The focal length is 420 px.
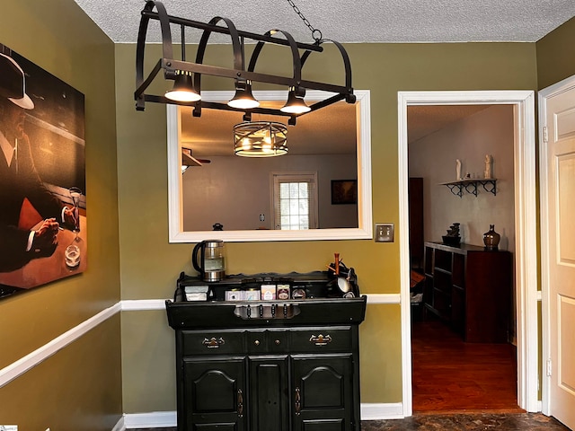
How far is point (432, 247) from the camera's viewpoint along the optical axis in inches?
213

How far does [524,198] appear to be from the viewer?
9.25ft

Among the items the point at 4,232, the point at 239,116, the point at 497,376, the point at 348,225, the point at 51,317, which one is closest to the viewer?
the point at 4,232

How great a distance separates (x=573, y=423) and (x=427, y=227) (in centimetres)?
391

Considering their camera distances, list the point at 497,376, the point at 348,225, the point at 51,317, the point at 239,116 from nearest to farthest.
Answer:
the point at 51,317 < the point at 497,376 < the point at 239,116 < the point at 348,225

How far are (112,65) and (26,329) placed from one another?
1.73 m

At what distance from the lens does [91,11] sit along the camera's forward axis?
2.27 m

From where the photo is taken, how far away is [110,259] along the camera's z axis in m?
2.59

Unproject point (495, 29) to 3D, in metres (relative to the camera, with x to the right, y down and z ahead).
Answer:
(1.29, -1.16, 2.61)

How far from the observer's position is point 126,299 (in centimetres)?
275

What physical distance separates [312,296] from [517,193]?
1587mm

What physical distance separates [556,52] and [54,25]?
9.30 feet

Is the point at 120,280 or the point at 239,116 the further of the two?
the point at 239,116

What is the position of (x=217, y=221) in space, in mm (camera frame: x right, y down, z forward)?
(-1396, 117, 8414)

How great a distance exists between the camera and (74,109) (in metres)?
2.04

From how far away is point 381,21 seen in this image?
97.1 inches

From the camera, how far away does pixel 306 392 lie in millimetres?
2408

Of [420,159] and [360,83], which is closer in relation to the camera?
[360,83]

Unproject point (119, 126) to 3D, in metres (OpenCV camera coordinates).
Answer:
(-1.09, -0.58, 2.71)

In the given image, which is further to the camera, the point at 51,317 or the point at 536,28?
the point at 536,28

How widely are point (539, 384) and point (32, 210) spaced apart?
3170 mm

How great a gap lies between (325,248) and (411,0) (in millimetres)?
1534

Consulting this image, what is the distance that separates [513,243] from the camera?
417 cm
